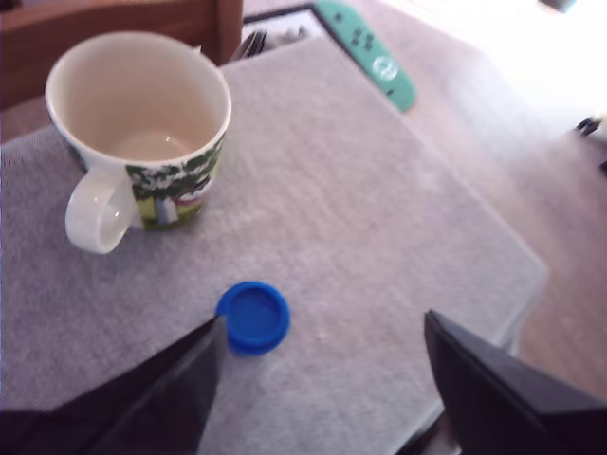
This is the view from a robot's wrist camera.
What depth does the camera see the grey table mat at (360, 218) at? Roughly is fine. Don't use digits.

Twelve inches

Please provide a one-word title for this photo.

Tabletop

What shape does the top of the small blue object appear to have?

The top of the small blue object appears round.

Who's closer to the camera, the blue coffee capsule at (251, 317) or pixel (404, 165)?

The blue coffee capsule at (251, 317)

Please report how much more distance separates the camera from the green coffee cup at (139, 133) than from pixel (3, 394). Roughly is fine. Don't use digits.

Three inches

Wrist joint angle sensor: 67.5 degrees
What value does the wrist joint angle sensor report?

The wrist joint angle sensor reports 67.5 degrees.

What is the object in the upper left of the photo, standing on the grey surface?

A white mug with a printed scene

